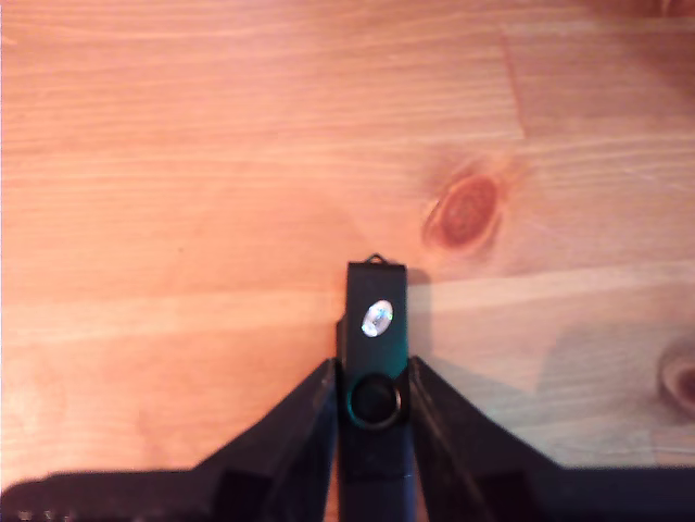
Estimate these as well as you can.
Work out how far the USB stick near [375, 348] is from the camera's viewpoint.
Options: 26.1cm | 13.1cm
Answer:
13.1cm
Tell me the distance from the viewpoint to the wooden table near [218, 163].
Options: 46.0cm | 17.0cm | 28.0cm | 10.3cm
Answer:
17.0cm
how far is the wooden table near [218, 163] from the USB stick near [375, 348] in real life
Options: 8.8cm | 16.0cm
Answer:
8.8cm
